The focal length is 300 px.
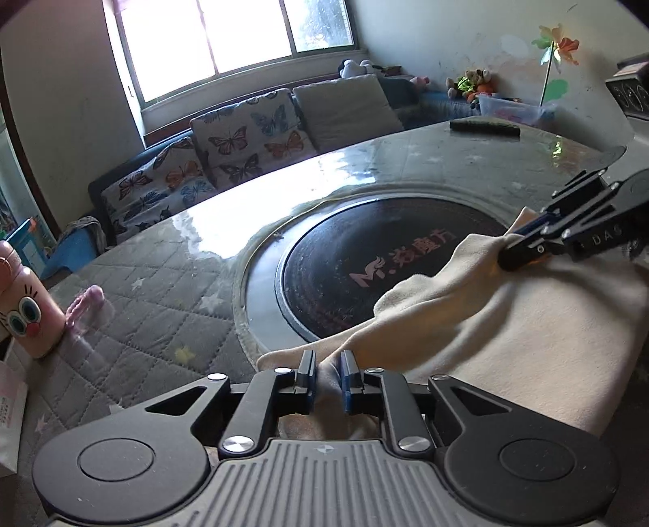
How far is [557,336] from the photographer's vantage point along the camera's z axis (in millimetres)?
150

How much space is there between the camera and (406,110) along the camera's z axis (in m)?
1.844

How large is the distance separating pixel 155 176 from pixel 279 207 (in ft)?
4.617

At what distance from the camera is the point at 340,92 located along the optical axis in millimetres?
1634

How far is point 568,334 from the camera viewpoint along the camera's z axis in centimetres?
14.7

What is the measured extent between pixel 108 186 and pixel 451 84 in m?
2.299

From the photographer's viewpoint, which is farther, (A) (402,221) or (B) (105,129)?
(B) (105,129)

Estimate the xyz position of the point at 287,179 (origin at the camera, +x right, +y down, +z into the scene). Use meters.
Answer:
(-0.066, -0.174, 0.473)

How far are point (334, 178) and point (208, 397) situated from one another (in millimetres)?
411

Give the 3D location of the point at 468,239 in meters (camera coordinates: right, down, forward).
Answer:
(0.108, -0.035, 0.212)

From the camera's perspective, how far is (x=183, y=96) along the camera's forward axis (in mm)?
1854

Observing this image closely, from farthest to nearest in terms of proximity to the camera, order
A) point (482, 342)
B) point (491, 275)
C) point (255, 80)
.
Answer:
point (255, 80) > point (491, 275) > point (482, 342)

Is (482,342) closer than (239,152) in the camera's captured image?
Yes

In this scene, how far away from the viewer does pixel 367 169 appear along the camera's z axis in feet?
1.450

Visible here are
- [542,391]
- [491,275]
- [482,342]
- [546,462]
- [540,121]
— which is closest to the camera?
[546,462]

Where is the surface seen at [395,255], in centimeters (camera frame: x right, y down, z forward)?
(6.2, -2.7, 26.9)

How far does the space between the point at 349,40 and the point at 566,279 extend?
3.163m

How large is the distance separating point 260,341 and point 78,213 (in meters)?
2.006

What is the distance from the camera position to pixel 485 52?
1.316 m

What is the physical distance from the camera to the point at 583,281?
0.168 meters

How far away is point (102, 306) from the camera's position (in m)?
0.304

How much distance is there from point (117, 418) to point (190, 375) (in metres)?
0.155

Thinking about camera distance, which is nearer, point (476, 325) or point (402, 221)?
point (476, 325)
